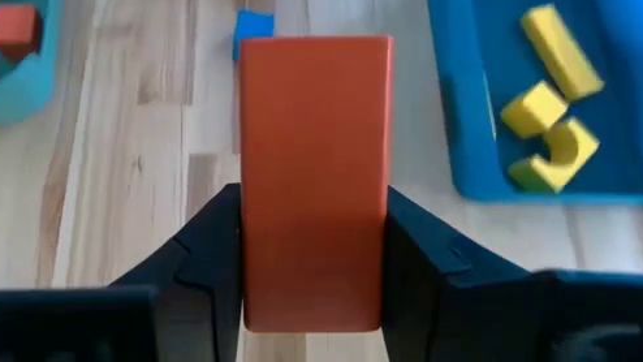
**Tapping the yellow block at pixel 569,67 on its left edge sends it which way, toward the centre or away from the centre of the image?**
Away from the centre

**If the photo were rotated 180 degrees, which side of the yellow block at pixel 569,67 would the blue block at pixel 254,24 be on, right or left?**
Right

